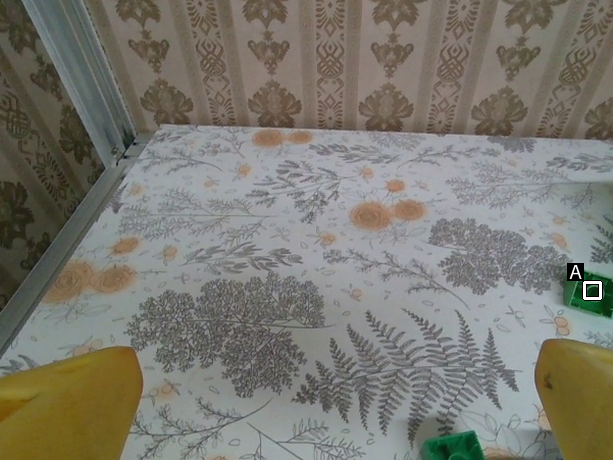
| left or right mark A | right |
